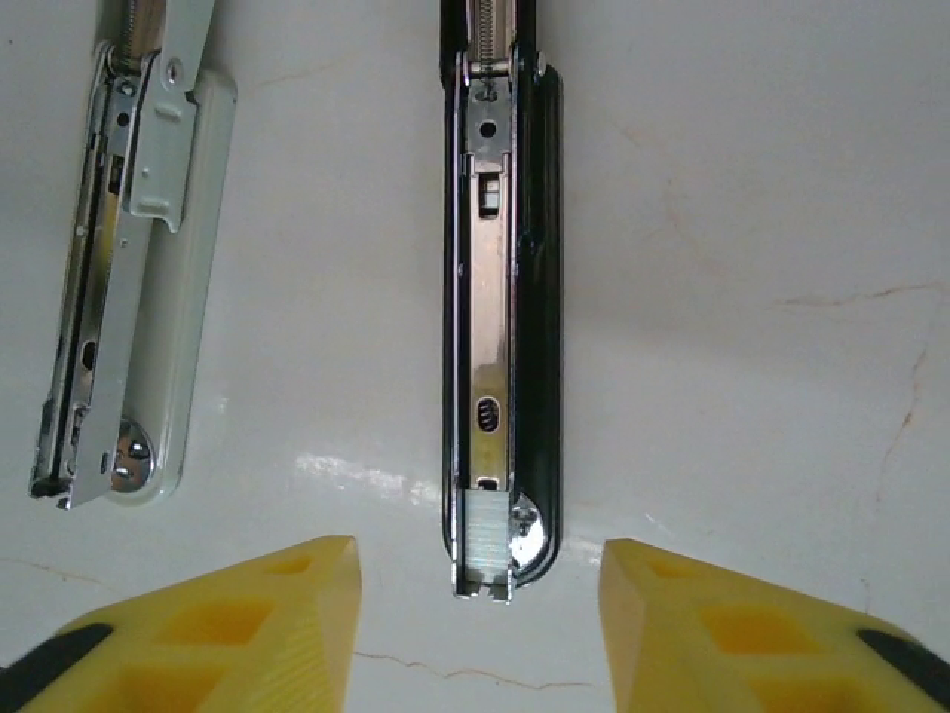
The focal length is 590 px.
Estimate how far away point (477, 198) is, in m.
0.144
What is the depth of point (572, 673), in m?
0.186
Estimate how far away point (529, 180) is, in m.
0.145
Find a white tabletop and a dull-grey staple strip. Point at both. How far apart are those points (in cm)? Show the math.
White tabletop: pixel (742, 223), depth ≈ 15.6 cm
Dull-grey staple strip: pixel (481, 538), depth ≈ 15.6 cm
Offset in the image plane ≈ 11.0 cm
Depth offset = 15.6 - 15.6 = 0.0 cm
Total distance = √(offset in the image plane² + depth offset²) = √(11.0² + 0.0²) = 11.0 cm
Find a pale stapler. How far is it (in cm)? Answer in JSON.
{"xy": [193, 297], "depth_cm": 19.7}
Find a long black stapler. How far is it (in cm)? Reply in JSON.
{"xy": [502, 297], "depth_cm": 14.6}
